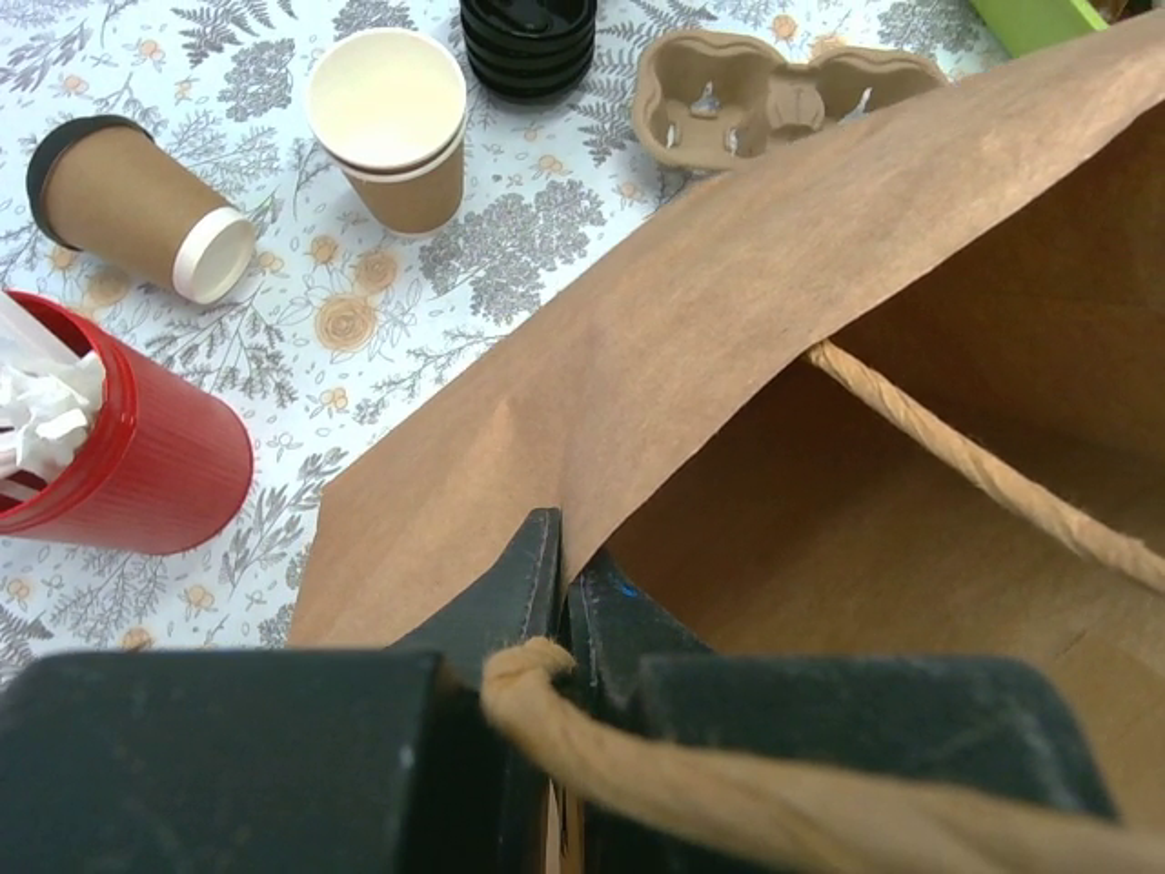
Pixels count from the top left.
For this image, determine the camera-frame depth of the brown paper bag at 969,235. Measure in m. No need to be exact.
Approx. 0.10 m
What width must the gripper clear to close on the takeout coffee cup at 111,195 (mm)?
Approx. 69 mm
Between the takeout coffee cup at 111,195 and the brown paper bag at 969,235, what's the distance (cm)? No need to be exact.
Approx. 45 cm
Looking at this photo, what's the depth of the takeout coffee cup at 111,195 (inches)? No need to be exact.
Approx. 16 in
